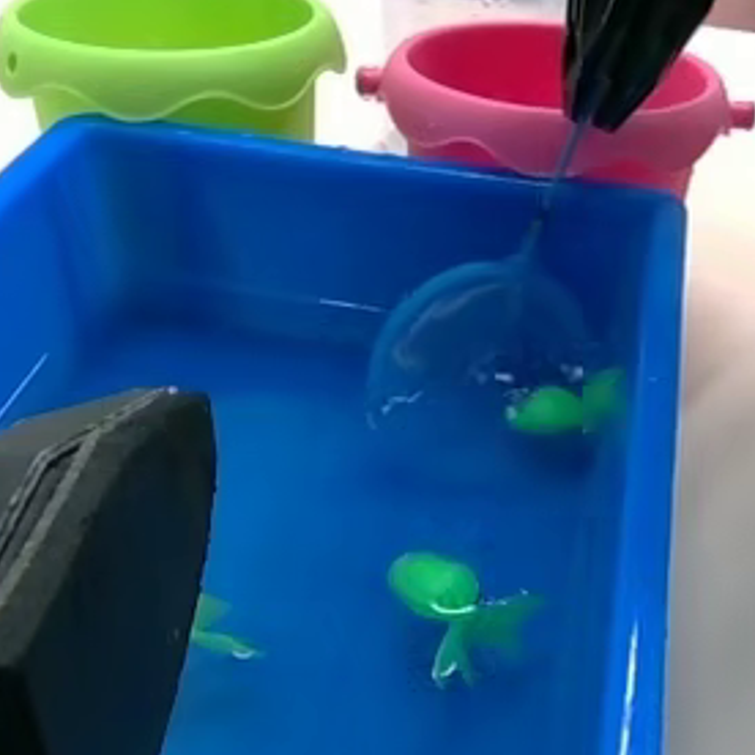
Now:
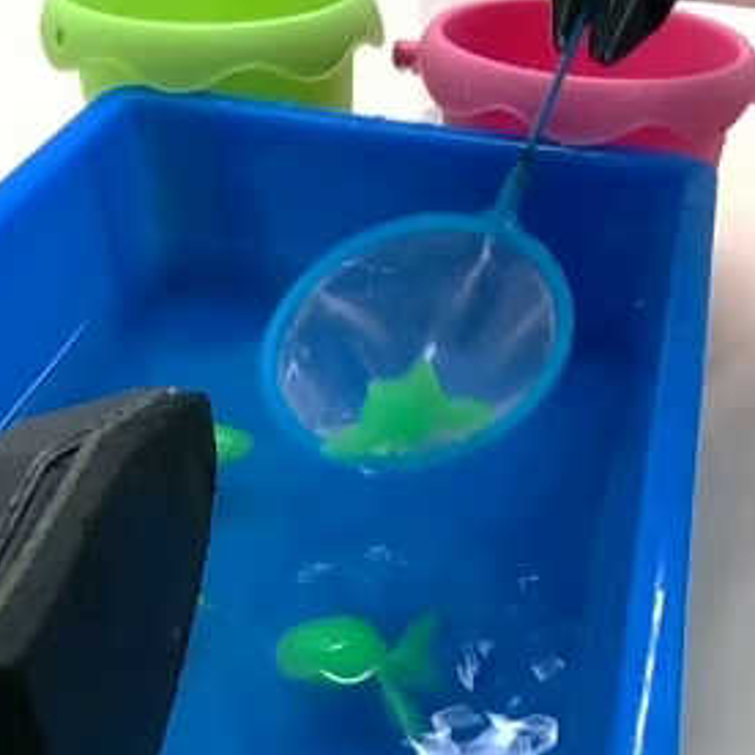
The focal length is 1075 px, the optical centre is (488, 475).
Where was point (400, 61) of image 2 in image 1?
[364, 89]
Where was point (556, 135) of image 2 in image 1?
[525, 168]
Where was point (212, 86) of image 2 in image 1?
[170, 115]
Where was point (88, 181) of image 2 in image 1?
[44, 213]
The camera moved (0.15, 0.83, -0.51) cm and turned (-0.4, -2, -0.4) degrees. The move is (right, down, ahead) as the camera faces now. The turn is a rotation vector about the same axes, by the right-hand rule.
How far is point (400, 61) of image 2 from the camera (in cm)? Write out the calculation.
Same point in image 1: (364, 89)
Lens distortion: small
Without the rotation = (364, 89) rotated by (0.4, 2, 0.4) degrees = (404, 81)
Parallax in y = 81 - 61 = 20 px
Pixels from centre = 81 - 475 = -394 px
Depth = (focal length · move down - pixels from centre · move ahead) / parallax = (1075 · 0.83 - (-394) · (-0.51)) / 20 = (892.25 - 200.94) / 20 = 691.31 / 20 = 34.6 cm
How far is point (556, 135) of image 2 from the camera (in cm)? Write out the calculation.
Same point in image 1: (525, 168)
Lens distortion: small
Without the rotation = (525, 168) rotated by (0.4, 2, 0.4) degrees = (565, 160)
Parallax in y = 160 - 135 = 25 px
Pixels from centre = 160 - 475 = -315 px
Depth = (focal length · move down - pixels from centre · move ahead) / parallax = (1075 · 0.83 - (-315) · (-0.51)) / 25 = (892.25 - 160.65) / 25 = 731.6 / 25 = 29.3 cm
